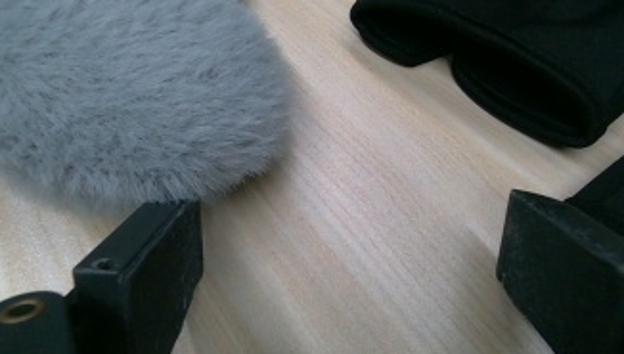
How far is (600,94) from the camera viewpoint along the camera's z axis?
11.1cm

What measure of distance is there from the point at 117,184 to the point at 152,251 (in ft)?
0.081

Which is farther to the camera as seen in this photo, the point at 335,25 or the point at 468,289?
the point at 335,25

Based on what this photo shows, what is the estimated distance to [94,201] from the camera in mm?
87

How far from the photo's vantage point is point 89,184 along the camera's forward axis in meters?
0.084

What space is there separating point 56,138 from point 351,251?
7.1 centimetres

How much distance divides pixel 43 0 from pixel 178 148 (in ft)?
0.143

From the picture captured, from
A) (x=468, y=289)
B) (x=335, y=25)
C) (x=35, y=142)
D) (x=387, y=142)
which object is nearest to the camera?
(x=35, y=142)

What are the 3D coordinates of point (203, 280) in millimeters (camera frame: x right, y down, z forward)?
(-27, 26, 104)

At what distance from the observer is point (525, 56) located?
0.370ft

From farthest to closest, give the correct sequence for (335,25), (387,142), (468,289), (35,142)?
(335,25) > (387,142) > (468,289) > (35,142)

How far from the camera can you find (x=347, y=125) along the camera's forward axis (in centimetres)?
12.8

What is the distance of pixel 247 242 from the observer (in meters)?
0.109

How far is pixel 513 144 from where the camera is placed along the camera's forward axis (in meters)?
0.124

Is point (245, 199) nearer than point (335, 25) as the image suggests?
Yes

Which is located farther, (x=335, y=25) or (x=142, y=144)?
(x=335, y=25)

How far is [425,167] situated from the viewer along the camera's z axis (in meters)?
0.120

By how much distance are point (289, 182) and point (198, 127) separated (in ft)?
0.128

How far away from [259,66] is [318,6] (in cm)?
7.2

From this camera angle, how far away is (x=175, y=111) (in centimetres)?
8.4

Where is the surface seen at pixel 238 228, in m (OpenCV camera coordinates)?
(-0.020, 0.014, 0.111)

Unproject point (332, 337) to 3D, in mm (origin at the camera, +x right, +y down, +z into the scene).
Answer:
(5, 38, 97)

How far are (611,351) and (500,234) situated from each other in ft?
0.167
